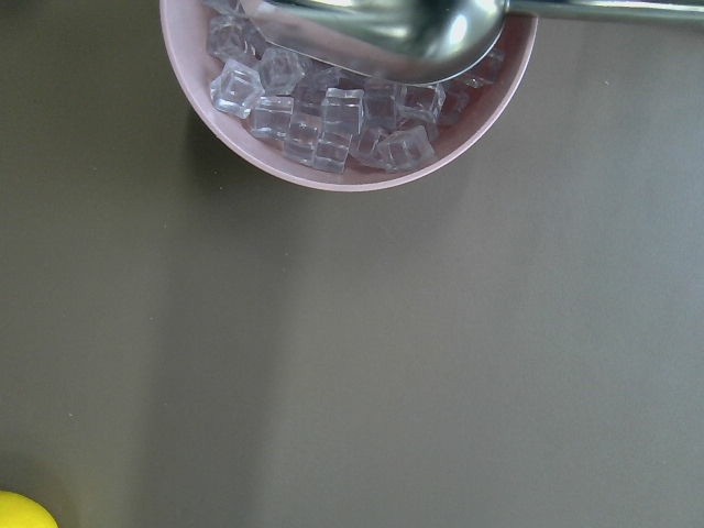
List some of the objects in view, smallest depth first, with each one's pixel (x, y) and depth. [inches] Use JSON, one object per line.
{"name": "metal scoop", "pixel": [404, 41], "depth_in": 10.6}
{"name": "pink bowl", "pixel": [184, 22], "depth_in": 11.2}
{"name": "clear ice cube", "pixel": [408, 150], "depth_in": 11.7}
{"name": "clear ice cube", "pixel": [486, 72], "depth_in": 11.8}
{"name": "clear ice cube", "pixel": [238, 87], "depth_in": 11.8}
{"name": "clear ice cube", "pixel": [421, 102], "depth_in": 11.9}
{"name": "clear ice cube", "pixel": [281, 69], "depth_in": 11.9}
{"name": "clear ice cube", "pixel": [381, 96], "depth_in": 12.0}
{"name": "clear ice cube", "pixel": [226, 40], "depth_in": 12.0}
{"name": "clear ice cube", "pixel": [342, 110], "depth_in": 12.1}
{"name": "clear ice cube", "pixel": [308, 99], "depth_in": 12.2}
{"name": "clear ice cube", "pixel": [458, 98], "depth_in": 12.2}
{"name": "clear ice cube", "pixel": [364, 147], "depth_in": 12.3}
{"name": "clear ice cube", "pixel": [271, 117], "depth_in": 12.3}
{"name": "clear ice cube", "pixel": [332, 150], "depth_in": 12.4}
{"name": "clear ice cube", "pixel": [300, 142], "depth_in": 12.4}

